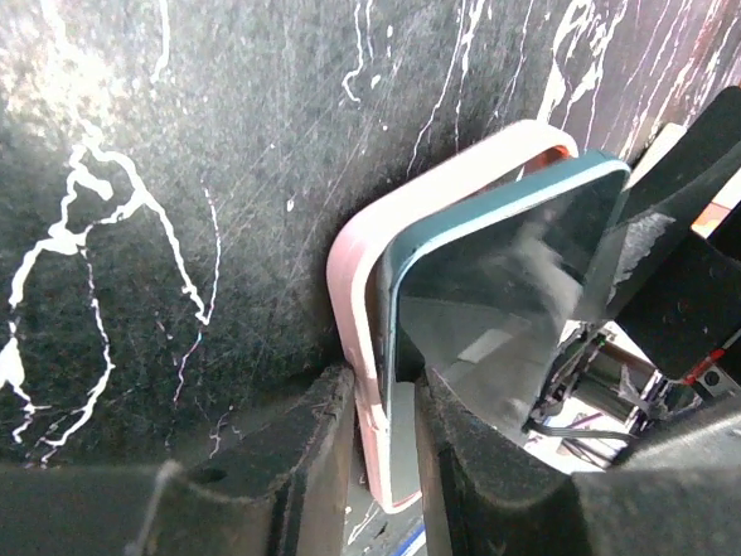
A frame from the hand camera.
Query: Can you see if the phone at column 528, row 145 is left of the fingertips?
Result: no
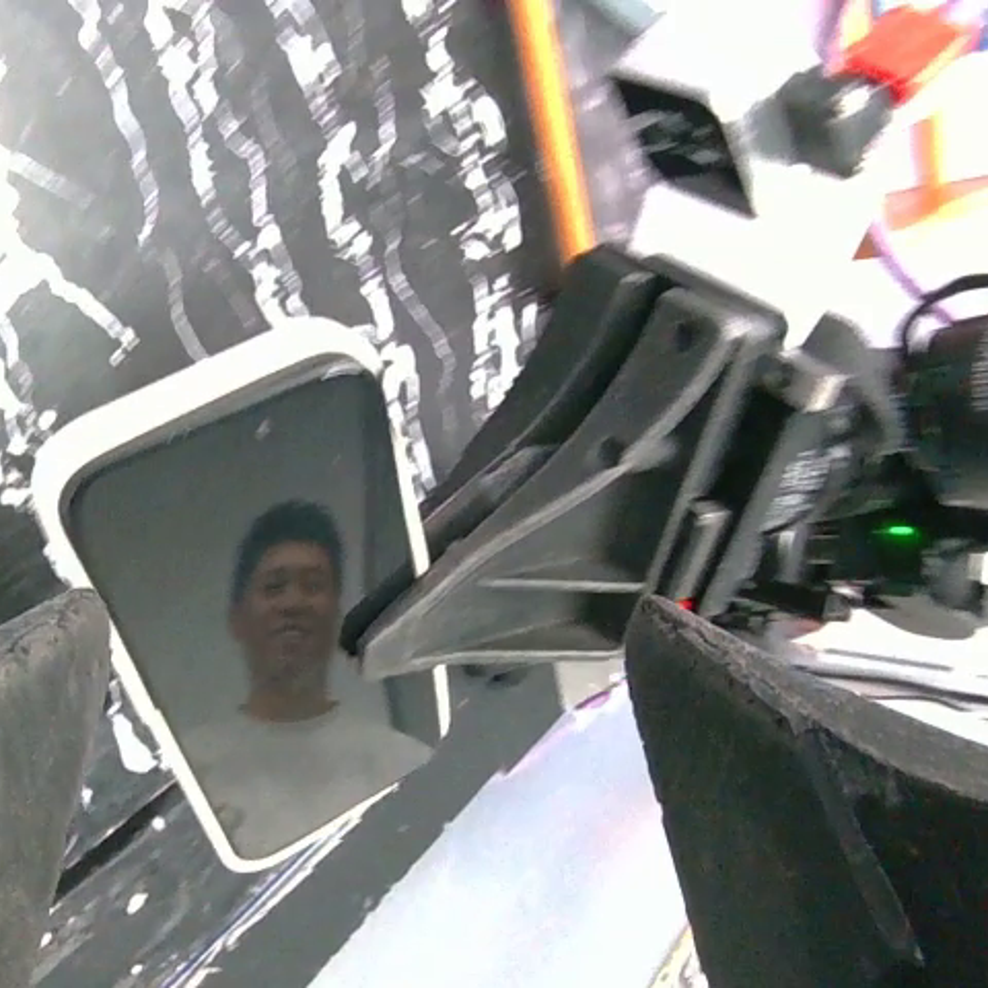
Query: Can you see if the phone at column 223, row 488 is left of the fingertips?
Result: yes
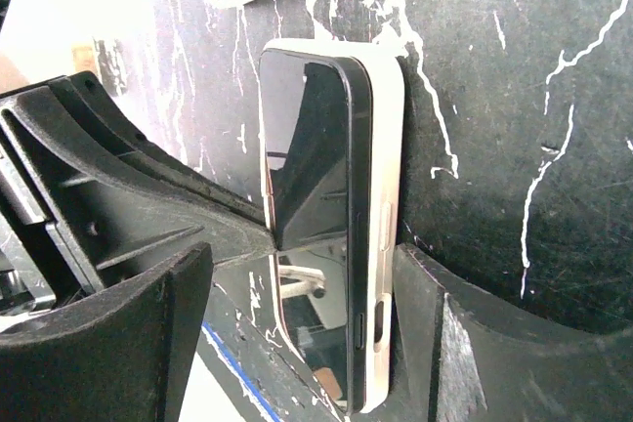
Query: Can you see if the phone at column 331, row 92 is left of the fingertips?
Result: no
